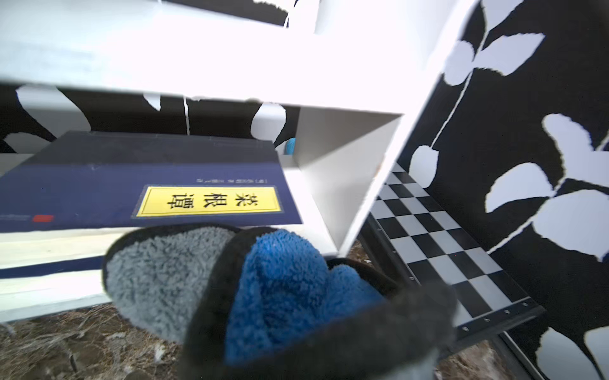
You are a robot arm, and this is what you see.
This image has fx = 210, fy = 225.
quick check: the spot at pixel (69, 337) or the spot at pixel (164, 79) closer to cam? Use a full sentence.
In the depth comparison of the spot at pixel (69, 337) and the spot at pixel (164, 79), the closer one is the spot at pixel (164, 79).
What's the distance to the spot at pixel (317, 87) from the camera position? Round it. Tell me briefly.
The spot at pixel (317, 87) sits 9 centimeters from the camera.
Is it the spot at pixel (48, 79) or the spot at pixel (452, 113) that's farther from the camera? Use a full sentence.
In terms of distance to the camera, between the spot at pixel (48, 79) and the spot at pixel (452, 113) the larger belongs to the spot at pixel (452, 113).
